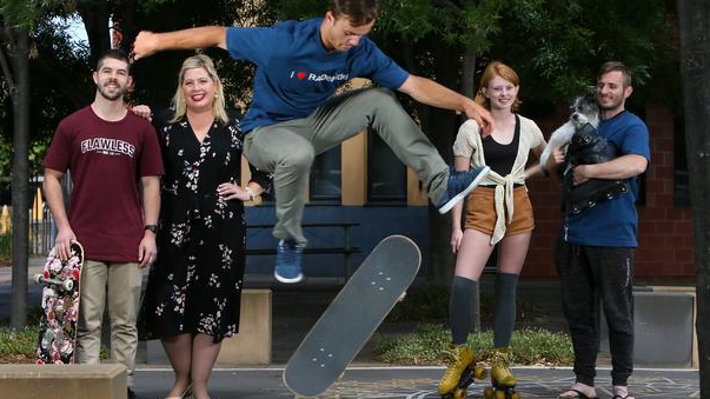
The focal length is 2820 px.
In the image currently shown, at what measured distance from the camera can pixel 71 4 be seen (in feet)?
82.7

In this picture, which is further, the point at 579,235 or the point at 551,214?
the point at 551,214

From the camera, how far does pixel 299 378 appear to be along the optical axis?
613 inches

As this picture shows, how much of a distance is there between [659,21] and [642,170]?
1149cm

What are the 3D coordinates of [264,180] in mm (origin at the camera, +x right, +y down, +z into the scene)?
(-435, -90, 13532)

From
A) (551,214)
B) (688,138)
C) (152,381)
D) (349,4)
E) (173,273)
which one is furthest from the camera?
(551,214)

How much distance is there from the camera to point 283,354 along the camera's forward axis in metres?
25.5

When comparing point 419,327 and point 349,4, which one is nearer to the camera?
point 349,4

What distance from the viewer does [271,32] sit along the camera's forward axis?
11.6 meters

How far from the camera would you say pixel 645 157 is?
57.4 feet

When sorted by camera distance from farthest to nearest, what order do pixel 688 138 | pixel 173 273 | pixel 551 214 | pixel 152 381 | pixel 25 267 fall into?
1. pixel 551 214
2. pixel 25 267
3. pixel 152 381
4. pixel 173 273
5. pixel 688 138

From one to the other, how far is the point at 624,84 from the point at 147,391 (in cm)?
431

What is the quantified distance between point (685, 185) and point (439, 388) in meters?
30.0

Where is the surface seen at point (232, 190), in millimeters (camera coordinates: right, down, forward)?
(-619, -48, 14251)

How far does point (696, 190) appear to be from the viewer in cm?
1428

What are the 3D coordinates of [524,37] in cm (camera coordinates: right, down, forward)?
(164, -157, 2734)

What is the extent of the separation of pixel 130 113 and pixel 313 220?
33204 millimetres

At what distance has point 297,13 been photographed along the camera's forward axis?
23969 millimetres

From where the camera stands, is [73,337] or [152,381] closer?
[73,337]

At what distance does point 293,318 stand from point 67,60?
158 inches

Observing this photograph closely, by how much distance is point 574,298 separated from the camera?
17936mm

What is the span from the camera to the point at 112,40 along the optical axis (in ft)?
106

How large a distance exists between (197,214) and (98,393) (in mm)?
3834
